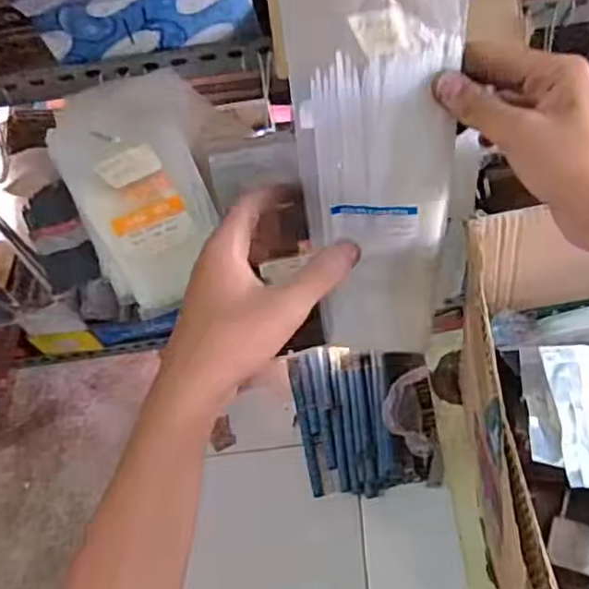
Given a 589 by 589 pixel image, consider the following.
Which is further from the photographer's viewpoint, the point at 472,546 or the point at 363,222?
the point at 472,546

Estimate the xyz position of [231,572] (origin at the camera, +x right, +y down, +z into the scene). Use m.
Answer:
(-0.122, 0.574, 1.440)

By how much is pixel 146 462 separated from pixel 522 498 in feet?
0.719

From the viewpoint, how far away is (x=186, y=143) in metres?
0.593

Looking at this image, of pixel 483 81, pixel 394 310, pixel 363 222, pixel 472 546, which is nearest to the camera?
pixel 483 81

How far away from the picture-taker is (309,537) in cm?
143.7

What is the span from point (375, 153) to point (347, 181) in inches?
1.19

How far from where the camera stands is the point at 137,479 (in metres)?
0.377

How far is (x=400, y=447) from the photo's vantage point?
139.7 centimetres

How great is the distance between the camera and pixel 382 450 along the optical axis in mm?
1403

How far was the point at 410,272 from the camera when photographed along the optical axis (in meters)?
0.524

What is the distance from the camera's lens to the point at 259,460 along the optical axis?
149.8cm

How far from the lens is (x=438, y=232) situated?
0.477 m

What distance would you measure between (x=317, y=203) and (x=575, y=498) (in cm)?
33.2

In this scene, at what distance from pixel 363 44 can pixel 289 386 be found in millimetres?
1183

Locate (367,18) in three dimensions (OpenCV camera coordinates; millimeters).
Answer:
(41, -150, 364)

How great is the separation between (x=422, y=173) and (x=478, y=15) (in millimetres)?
213

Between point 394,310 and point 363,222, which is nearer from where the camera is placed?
point 363,222

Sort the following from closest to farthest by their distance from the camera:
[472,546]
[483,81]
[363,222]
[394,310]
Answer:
[483,81] < [363,222] < [394,310] < [472,546]

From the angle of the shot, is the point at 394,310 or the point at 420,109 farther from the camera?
the point at 394,310

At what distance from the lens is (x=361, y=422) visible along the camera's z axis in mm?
1443

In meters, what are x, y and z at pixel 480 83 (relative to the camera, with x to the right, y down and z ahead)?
(0.112, -0.126, 0.390)

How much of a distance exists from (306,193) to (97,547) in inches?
9.69
